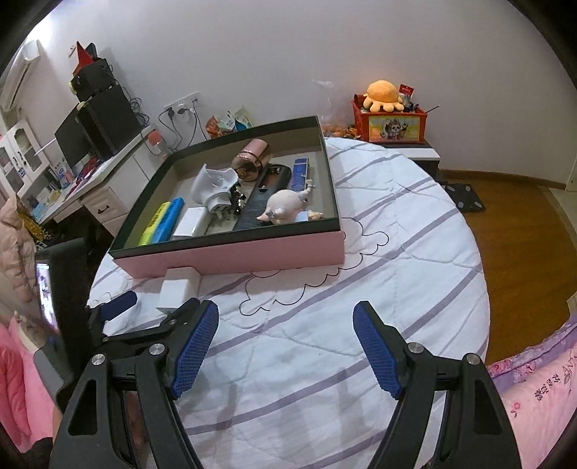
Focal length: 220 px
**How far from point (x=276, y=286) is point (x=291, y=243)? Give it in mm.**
47

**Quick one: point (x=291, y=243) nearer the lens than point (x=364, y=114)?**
Yes

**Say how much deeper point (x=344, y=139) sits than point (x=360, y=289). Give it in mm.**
159

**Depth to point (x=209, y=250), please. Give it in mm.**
200

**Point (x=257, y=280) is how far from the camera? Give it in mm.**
217

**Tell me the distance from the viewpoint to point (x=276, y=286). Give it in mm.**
208

